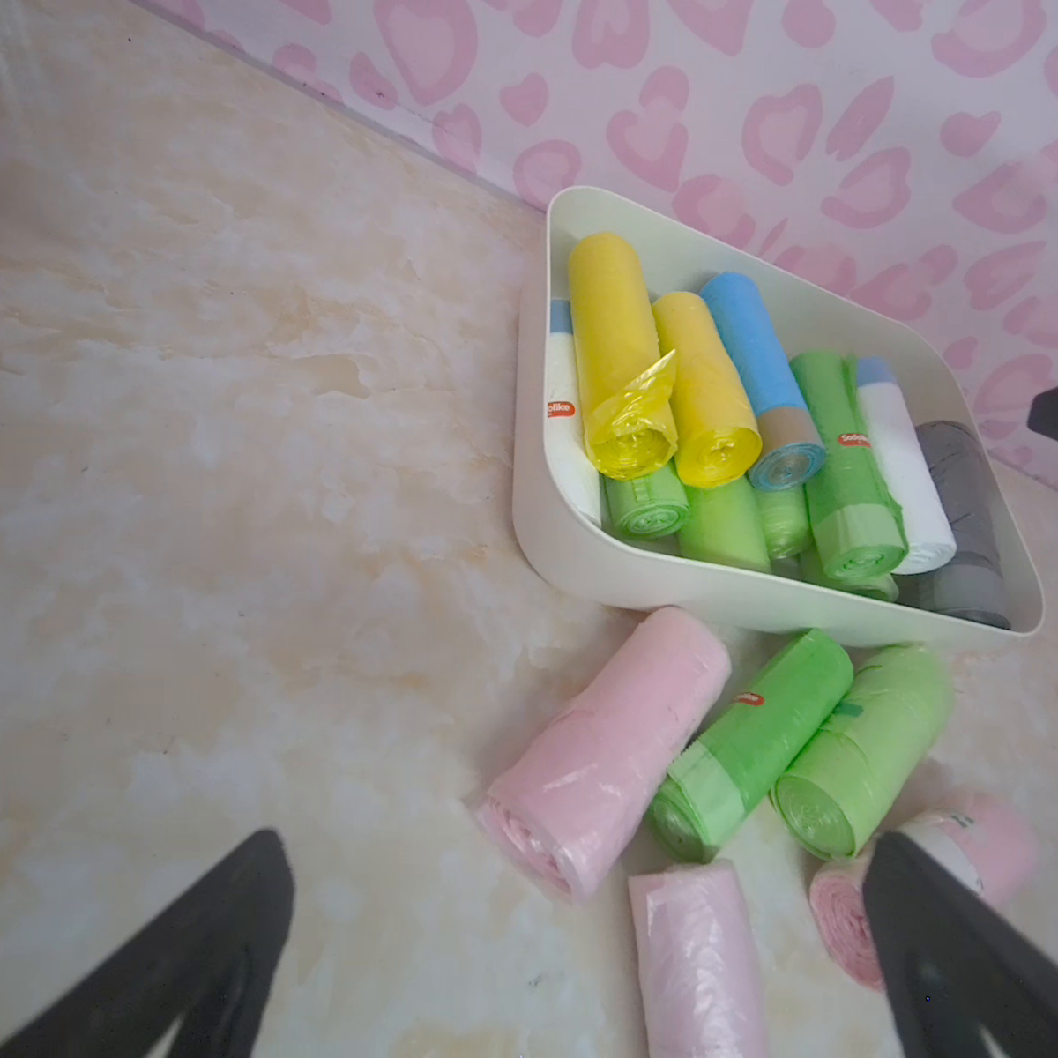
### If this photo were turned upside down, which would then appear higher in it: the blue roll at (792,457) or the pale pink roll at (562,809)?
the pale pink roll

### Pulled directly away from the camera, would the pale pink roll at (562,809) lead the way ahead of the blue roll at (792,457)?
no

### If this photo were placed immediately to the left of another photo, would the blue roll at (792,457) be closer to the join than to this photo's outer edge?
yes

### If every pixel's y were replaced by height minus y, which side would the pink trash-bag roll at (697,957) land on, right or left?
right

